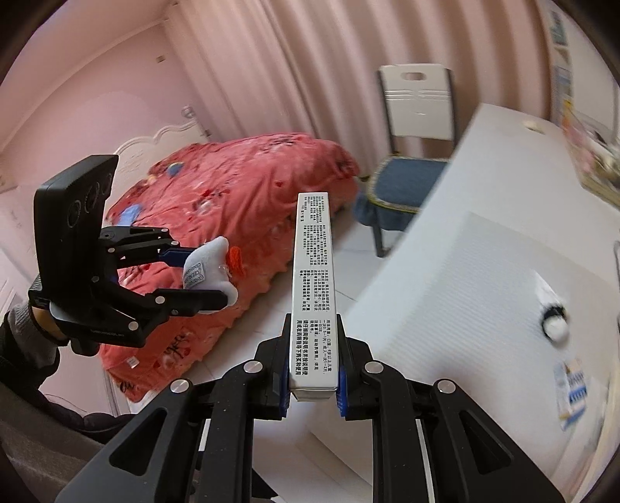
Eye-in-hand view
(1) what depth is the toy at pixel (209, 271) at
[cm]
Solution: I'd estimate 17 centimetres.
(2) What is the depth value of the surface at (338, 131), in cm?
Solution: 151 centimetres or so.
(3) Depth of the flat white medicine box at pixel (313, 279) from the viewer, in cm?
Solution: Looks like 11 centimetres.
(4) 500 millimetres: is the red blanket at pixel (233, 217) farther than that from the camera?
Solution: yes
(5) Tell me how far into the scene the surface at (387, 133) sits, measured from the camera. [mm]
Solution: Its depth is about 1046 millimetres.
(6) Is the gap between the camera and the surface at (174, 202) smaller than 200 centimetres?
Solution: yes
